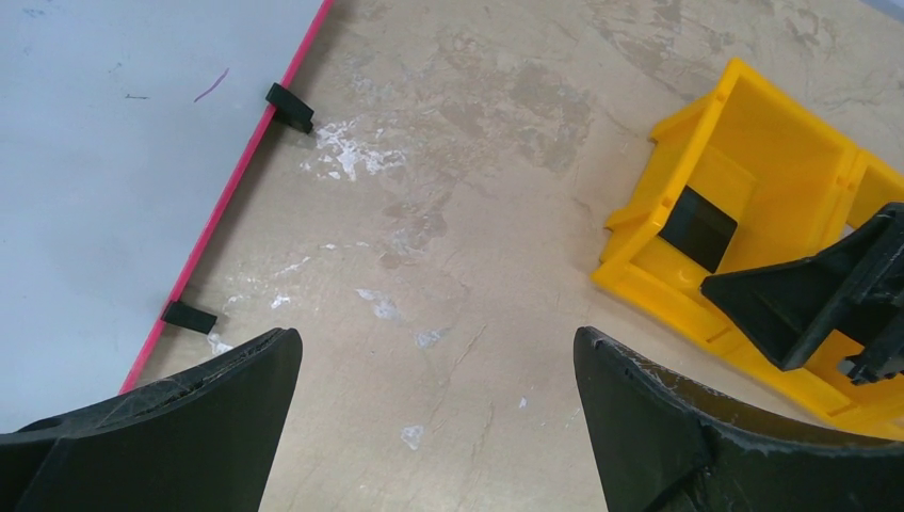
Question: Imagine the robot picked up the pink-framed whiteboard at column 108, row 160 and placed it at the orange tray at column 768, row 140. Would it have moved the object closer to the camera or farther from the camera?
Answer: Farther.

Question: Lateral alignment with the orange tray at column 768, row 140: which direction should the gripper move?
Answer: Right.

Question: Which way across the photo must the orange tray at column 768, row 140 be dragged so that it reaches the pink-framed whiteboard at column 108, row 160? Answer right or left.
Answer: Left.

